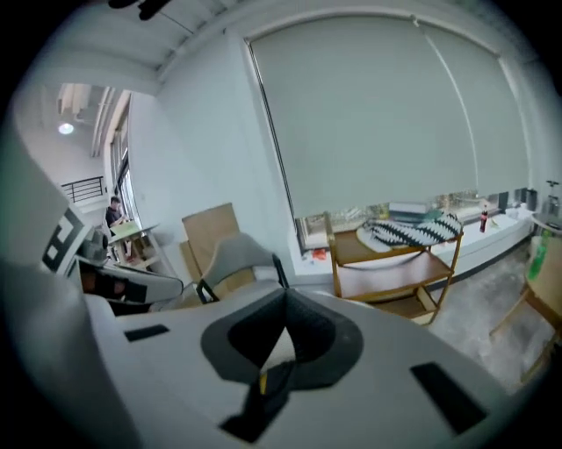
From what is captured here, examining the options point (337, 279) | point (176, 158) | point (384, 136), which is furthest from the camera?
point (176, 158)

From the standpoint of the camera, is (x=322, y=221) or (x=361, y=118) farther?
(x=322, y=221)

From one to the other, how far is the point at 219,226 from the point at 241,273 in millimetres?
430

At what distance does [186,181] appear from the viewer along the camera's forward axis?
1013mm

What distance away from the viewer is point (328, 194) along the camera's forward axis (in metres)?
0.907

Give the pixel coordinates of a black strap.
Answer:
(269, 390)

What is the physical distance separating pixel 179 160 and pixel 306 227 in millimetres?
1334

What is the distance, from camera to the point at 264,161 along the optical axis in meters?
0.758

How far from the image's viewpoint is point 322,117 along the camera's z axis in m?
0.749

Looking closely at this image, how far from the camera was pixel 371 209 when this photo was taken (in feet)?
2.757

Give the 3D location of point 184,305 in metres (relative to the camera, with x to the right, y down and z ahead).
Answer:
(-1.000, 0.828, 1.035)

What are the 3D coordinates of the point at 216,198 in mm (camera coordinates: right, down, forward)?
(-524, -202, 964)

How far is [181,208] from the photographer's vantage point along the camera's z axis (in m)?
1.129

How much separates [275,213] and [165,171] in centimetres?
131.3

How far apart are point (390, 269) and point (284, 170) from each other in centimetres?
96.4

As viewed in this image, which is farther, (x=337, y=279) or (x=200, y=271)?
(x=200, y=271)

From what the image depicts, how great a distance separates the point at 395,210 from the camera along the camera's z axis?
47.1cm

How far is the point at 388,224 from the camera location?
48.8 cm
